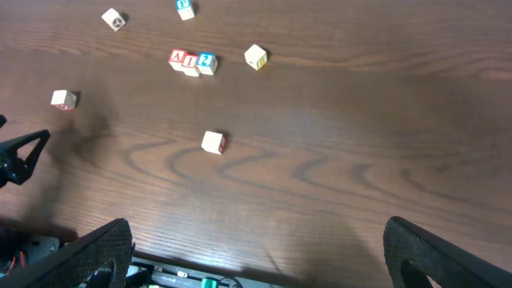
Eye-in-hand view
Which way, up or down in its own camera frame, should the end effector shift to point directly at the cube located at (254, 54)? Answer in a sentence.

For pointing at the cube located at (254, 54), the required shift in the wrist image is up.

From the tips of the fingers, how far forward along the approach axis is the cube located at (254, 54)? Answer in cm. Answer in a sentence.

Along where the gripper points, the separation between its tips and the cube located at (254, 54) is 44.8 centimeters.

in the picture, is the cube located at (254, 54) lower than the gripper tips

No.

